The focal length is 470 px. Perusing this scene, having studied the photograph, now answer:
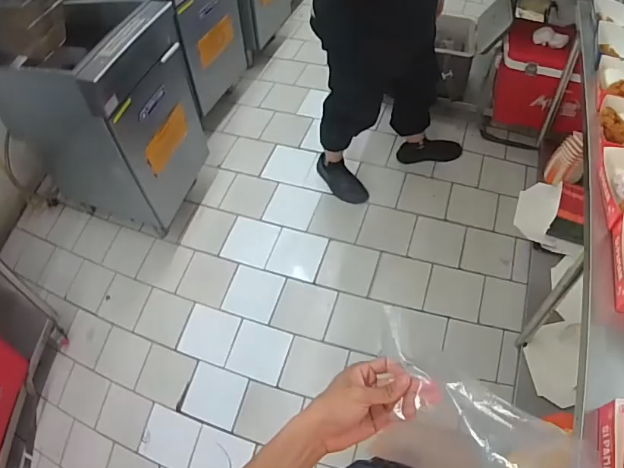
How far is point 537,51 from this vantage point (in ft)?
5.148

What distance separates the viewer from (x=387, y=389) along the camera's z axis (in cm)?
46.2

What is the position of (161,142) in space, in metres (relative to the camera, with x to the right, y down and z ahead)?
(-0.536, -0.304, 1.555)

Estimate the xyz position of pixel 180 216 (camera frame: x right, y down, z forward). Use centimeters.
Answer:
(-56.1, -6.7, 192.7)

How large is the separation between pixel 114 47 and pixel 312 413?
117.8cm

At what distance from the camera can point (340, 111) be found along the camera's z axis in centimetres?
152.6

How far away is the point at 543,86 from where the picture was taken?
1614mm

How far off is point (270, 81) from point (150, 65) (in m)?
1.090

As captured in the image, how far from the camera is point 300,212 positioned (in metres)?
1.905

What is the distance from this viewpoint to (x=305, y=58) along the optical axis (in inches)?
97.60

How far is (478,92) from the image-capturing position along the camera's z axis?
75.54 inches

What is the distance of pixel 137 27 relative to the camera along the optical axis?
1258mm

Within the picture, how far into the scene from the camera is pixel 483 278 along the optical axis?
165.6 centimetres

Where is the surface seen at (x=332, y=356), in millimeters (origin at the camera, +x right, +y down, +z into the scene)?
(60, 418, 1579)
